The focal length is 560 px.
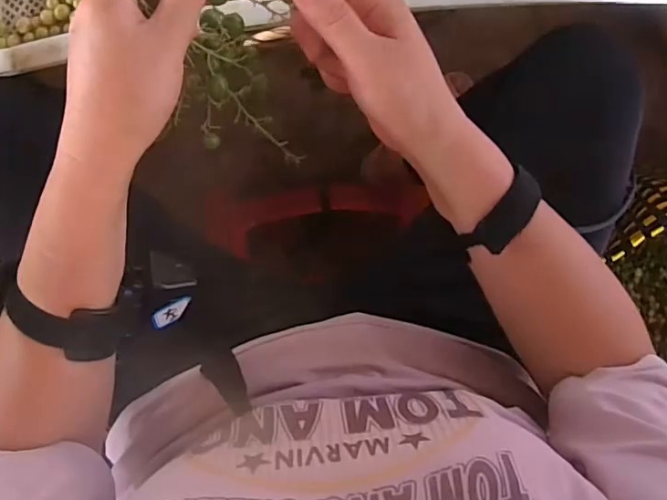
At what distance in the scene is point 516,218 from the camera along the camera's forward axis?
0.316m

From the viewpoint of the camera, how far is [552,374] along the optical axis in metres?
0.357

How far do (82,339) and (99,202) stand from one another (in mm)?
85

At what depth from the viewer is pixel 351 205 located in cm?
85.4

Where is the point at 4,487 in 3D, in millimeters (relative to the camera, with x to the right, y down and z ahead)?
(-173, 139, 251)

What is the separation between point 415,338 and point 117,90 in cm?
26.4

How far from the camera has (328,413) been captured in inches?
11.30

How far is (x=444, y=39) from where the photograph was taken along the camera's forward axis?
0.945 metres

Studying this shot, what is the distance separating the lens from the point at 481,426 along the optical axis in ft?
0.854

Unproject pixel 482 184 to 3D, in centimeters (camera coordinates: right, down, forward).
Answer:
(8.6, -3.6, 31.4)

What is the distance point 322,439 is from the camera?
0.851ft

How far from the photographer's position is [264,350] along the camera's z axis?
366mm

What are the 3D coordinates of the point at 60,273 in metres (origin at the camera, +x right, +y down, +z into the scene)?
(-0.140, 0.015, 0.266)

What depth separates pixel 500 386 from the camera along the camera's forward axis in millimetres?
373
